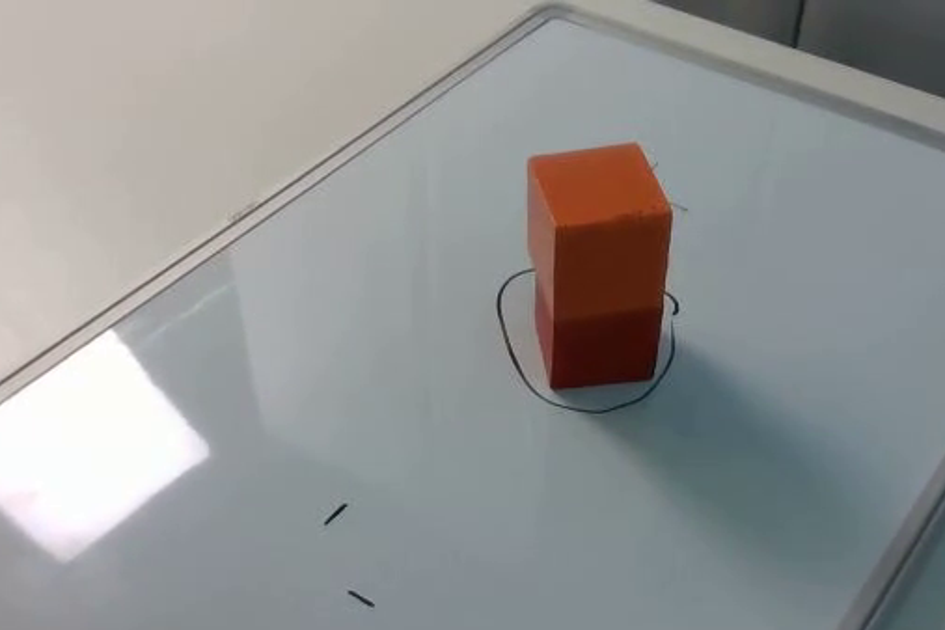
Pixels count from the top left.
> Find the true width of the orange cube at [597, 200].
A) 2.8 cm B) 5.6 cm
B
